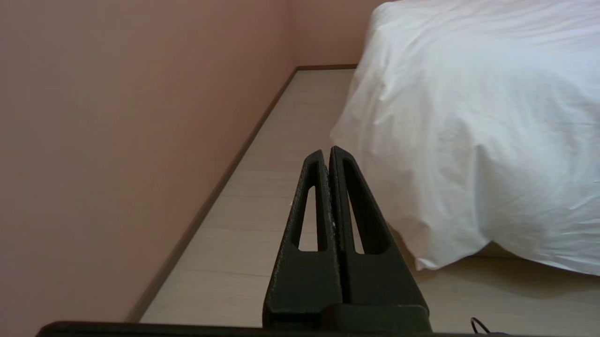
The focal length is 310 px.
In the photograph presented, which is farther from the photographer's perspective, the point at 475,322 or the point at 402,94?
the point at 475,322

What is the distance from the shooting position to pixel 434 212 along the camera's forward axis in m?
0.633

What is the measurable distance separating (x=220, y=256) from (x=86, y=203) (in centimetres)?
45.0

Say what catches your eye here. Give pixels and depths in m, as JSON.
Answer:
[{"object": "hanging duvet", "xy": [474, 130], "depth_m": 0.591}]

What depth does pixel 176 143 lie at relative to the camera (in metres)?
1.011

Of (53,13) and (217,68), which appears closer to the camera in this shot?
(53,13)

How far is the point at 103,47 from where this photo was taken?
0.710 meters

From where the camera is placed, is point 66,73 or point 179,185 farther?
point 179,185

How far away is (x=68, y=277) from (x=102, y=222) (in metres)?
0.134

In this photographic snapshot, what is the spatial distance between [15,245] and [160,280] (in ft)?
1.457

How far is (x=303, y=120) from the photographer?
189.9 cm

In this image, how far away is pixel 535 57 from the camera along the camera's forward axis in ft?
1.987

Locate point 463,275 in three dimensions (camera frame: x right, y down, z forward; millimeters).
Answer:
(459, 292, 860)

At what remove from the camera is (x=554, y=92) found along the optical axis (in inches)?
22.81

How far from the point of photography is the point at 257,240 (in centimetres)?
105.6

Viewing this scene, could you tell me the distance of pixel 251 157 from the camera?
5.102ft

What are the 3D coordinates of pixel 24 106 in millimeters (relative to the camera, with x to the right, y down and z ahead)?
(-498, -119, 541)

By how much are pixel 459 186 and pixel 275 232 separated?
0.646 metres
